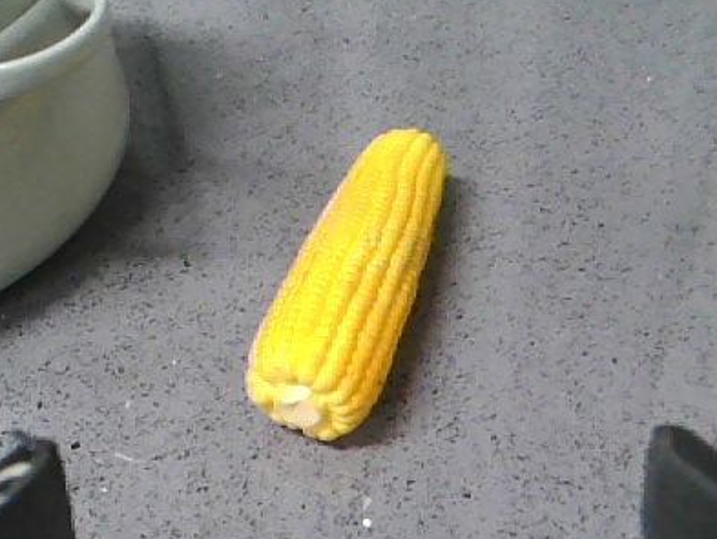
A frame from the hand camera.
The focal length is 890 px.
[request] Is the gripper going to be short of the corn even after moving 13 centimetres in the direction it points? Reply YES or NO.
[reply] YES
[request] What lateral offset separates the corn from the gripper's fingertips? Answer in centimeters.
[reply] Roughly 0.4 centimetres left.
